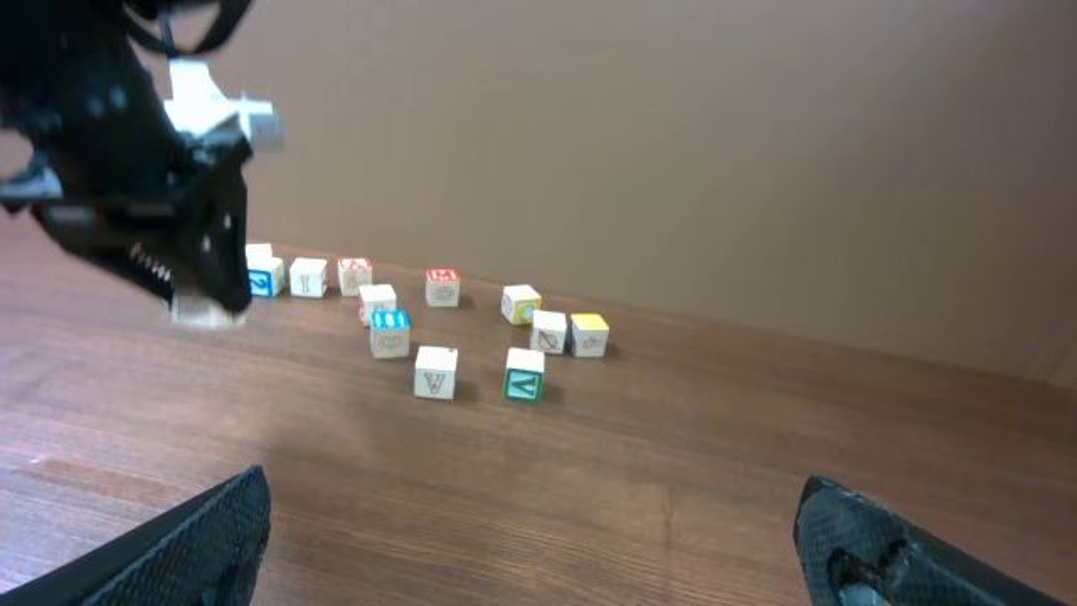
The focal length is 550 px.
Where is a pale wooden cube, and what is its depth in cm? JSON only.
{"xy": [391, 322], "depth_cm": 46.8}
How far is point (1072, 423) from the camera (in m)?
0.539
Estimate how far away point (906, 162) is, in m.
0.540
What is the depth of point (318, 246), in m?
0.668
